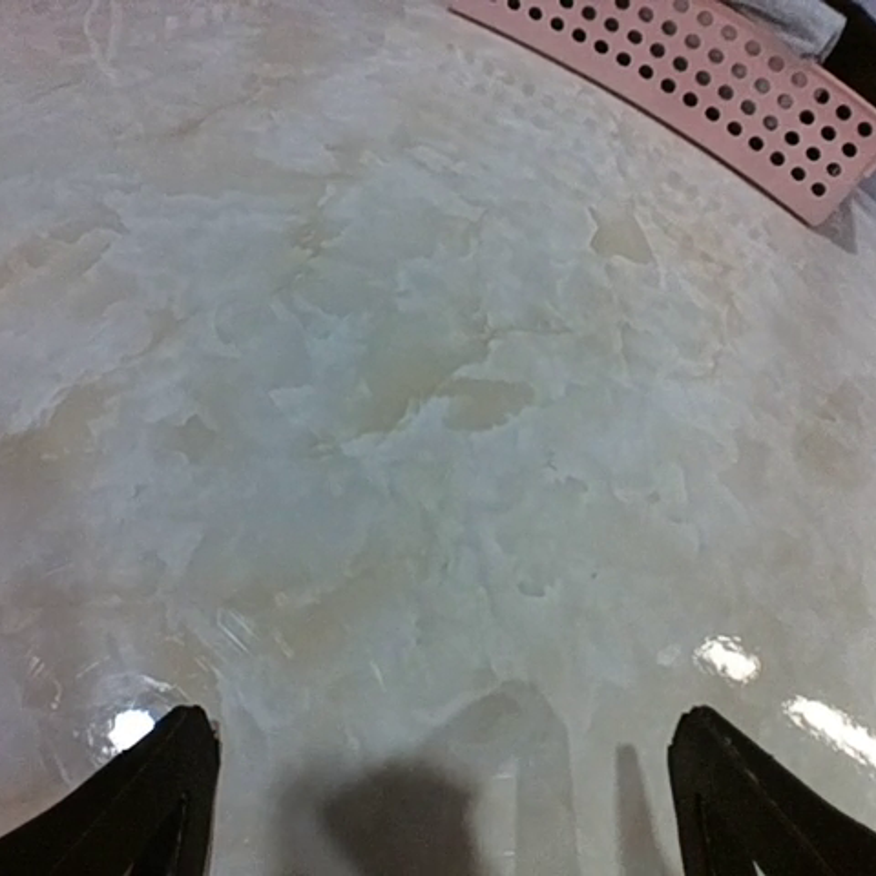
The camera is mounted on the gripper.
Sideways and up-down adjustment to point the claw at the pink lattice basket located at <703, 68>?
(a) 14.1 cm to the right; 14.8 cm down (b) 14.1 cm to the left; 14.8 cm down (c) 14.1 cm to the left; 14.8 cm up (d) 14.1 cm to the right; 14.8 cm up
Answer: (d)
Estimate how far from the lens the pink lattice basket located at <703, 68> is.
(a) 27.7 cm (b) 15.6 cm
Answer: (a)
